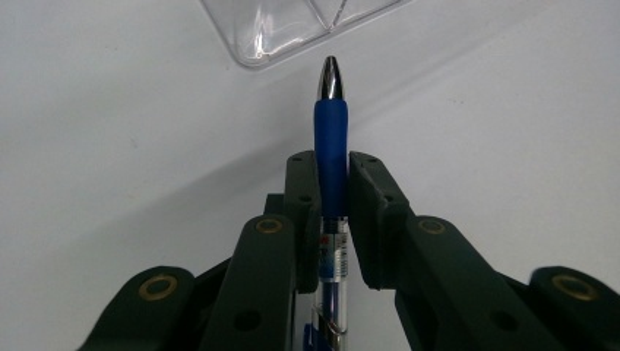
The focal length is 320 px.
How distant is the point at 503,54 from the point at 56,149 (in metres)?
0.201

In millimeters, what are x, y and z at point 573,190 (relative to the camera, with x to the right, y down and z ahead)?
(130, 7, 155)

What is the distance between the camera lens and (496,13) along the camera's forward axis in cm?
15.8

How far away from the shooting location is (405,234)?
74 millimetres

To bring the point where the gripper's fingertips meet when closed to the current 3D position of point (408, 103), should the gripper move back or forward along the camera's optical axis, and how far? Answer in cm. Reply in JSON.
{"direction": "forward", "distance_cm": 3.1}

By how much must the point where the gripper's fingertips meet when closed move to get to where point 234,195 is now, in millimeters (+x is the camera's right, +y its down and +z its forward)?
(-39, 0, 10)

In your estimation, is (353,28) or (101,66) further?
(353,28)

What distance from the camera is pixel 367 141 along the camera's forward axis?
0.138 metres

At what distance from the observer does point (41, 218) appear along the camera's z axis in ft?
0.362

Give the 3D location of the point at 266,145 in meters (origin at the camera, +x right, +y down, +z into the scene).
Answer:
(-0.018, -0.012, 0.129)

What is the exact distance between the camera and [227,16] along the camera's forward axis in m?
0.133

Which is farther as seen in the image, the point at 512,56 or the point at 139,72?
the point at 512,56

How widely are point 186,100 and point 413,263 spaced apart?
10.4 cm

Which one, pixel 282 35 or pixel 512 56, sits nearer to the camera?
pixel 282 35

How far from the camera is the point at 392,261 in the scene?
8.0 cm

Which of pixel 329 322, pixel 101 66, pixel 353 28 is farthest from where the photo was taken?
pixel 353 28

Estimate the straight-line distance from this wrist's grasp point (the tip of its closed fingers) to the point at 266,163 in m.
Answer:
0.033

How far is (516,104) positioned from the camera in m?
0.156

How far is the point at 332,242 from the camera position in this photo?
9.6 centimetres

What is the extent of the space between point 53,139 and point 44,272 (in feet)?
0.154

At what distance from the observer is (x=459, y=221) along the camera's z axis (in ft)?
0.463

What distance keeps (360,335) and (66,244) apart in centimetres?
11.3

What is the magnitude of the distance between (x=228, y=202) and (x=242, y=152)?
0.020m

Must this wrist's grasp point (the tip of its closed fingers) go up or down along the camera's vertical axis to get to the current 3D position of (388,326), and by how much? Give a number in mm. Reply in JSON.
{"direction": "down", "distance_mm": 54}

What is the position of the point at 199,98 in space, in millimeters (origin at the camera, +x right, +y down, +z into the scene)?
(-44, -31, 127)

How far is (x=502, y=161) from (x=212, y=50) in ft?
0.459

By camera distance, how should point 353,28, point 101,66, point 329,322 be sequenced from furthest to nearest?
point 353,28, point 101,66, point 329,322
